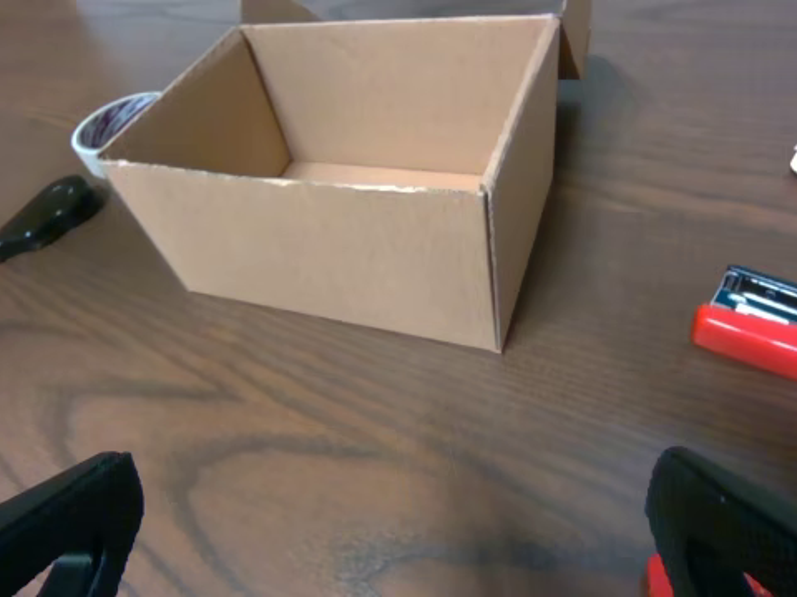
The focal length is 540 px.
How far apart are the fingertips and the box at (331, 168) in centimeters?
Answer: ~31.2 centimetres
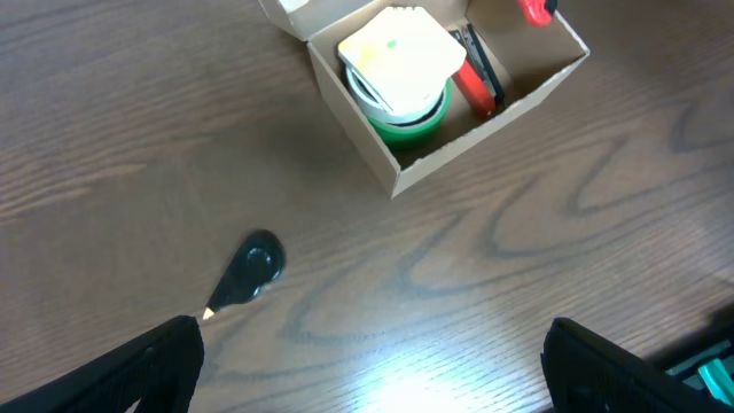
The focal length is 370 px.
How far apart are the fingertips and the box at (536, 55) in centimeters?
Answer: ~34.0 centimetres
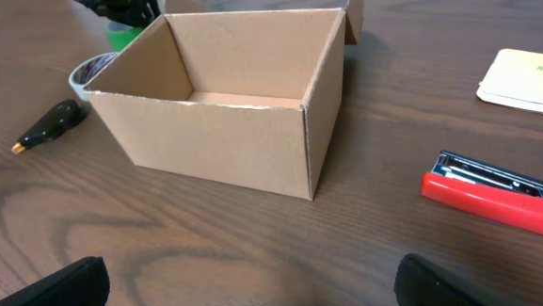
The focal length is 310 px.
How far apart are the fingertips and the box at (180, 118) in centimeters?
Answer: ~15.7 centimetres
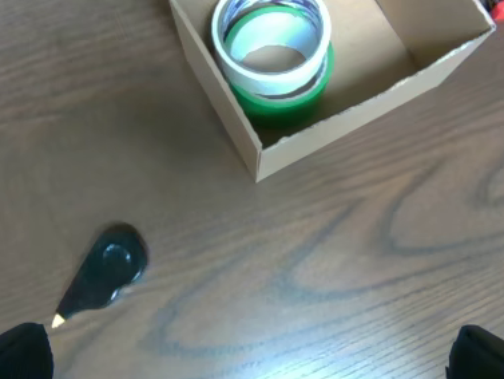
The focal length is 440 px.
How far apart are the fingertips and the box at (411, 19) in centimeters?
Answer: ~36.8 centimetres
